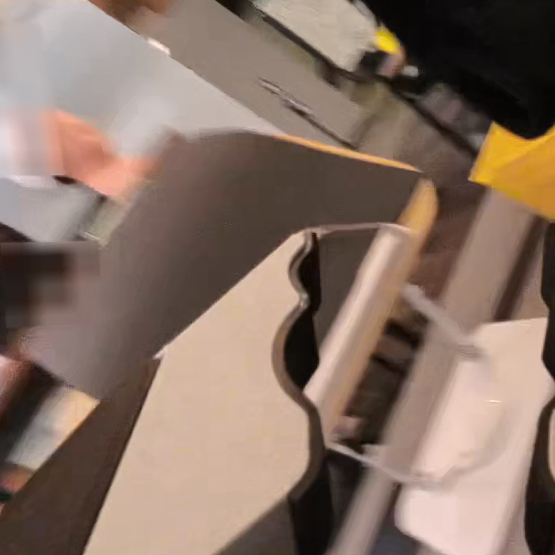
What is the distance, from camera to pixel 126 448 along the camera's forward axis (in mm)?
84

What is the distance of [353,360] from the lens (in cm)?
42.5

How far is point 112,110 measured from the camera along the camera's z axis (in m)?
4.855

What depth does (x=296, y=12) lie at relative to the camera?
5.955 feet

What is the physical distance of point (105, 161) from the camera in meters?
1.781

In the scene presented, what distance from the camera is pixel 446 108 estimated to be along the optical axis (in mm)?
4383

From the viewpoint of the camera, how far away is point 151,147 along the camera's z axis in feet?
15.555

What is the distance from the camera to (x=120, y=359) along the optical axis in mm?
543

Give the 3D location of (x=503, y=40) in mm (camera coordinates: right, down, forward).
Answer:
(52, -55, 121)

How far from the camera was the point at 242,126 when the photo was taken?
5098mm
